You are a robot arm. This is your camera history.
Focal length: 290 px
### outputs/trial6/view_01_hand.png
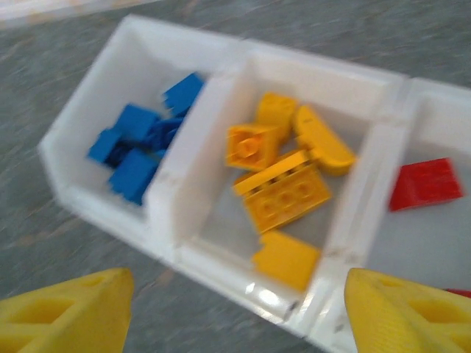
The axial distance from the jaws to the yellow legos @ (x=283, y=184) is 138 mm.
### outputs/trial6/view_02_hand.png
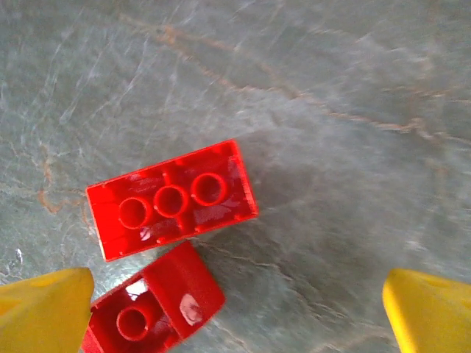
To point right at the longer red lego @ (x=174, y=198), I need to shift 27 mm to the left and 12 mm up.
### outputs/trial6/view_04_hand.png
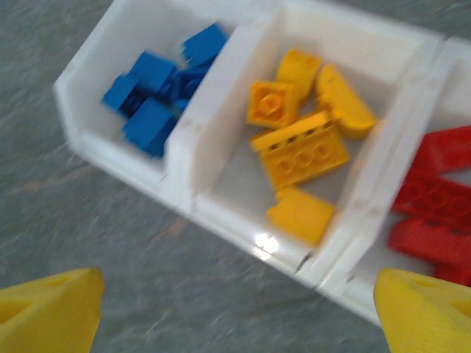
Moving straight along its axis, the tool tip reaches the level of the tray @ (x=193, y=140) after 112 mm.
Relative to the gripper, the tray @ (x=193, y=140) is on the left.
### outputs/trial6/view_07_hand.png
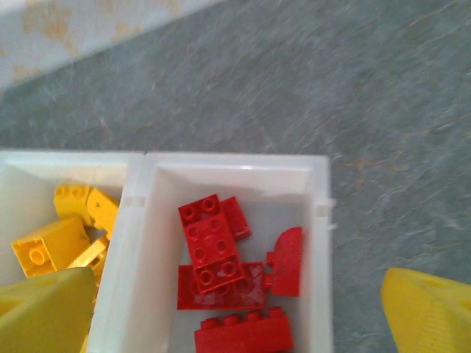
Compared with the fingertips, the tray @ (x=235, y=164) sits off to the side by 2 mm to the left.
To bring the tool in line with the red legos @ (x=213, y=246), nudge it left.
